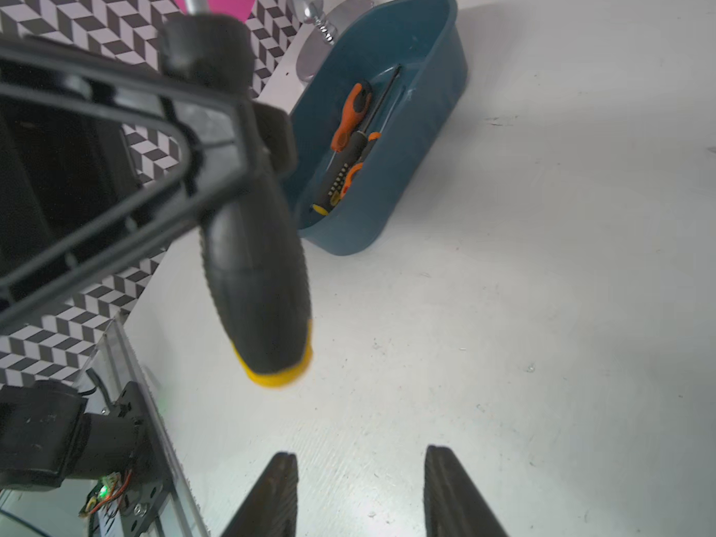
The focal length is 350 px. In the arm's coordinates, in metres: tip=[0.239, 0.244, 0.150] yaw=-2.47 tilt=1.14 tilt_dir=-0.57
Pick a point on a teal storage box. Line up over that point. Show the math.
Teal storage box: at (404, 34)
Spot straight below the gripper: (491, 484)
Gap right in the image ≈ 0.007 m, after correcting for the viewing angle (in raw pixels, the point is left of the landing spot)
Gap up in the image ≈ 0.374 m
Image right, in the arm's axes = (cos(yaw), sin(yaw)) = (cos(-2.47), sin(-2.47)) = (-0.783, -0.622)
Image up, in the arm's axes = (-sin(yaw), cos(yaw)) = (0.622, -0.783)
Move = gap right × image right + gap up × image up = 0.007 × (-0.783, -0.622) + 0.374 × (0.622, -0.783) = (0.227, -0.297) m
Target = tip + move = (0.239, 0.244) + (0.227, -0.297) = (0.466, -0.053) m
Length of the move = √(0.227² + (-0.297)²) = 0.374 m
Lined up before the move (within 0.02 m)? 0.374 ≥ 0.02, so no
